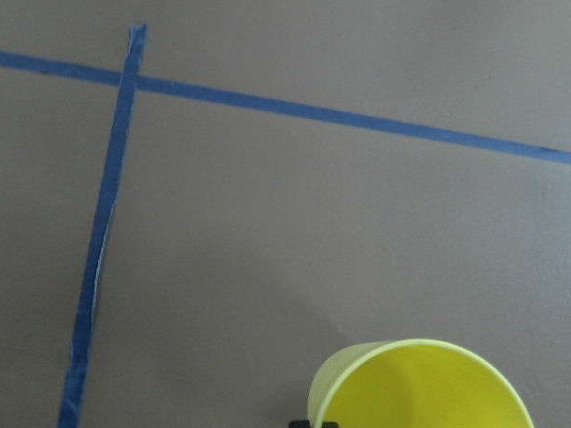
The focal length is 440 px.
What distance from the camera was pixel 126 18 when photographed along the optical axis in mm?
315

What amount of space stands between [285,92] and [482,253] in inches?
7.28

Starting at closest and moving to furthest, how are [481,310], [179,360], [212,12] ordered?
[179,360], [481,310], [212,12]

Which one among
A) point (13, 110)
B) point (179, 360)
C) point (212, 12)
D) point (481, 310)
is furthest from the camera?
point (212, 12)

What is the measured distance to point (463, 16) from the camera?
0.38 meters

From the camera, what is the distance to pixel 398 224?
31.0 cm

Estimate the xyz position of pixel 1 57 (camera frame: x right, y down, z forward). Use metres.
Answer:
(-0.188, -0.103, 0.288)

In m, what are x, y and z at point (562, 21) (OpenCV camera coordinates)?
(0.253, -0.176, 0.398)

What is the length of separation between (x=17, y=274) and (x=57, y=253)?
0.078 ft

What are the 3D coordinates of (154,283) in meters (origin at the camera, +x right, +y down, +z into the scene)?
(-0.079, 0.042, 0.265)

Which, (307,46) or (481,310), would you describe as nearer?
(481,310)

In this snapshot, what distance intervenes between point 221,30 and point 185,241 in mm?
164

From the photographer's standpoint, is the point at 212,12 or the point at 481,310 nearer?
the point at 481,310

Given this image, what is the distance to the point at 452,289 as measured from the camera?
0.30m

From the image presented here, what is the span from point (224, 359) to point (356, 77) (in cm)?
22.7

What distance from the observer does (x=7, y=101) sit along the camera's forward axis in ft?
0.92

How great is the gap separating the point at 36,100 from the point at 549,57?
1.350 feet

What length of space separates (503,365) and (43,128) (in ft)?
1.12

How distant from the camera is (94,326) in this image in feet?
0.82

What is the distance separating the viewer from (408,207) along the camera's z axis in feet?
1.04

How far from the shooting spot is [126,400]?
0.24 meters

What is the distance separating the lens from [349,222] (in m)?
0.30

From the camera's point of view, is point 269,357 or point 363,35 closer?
point 269,357
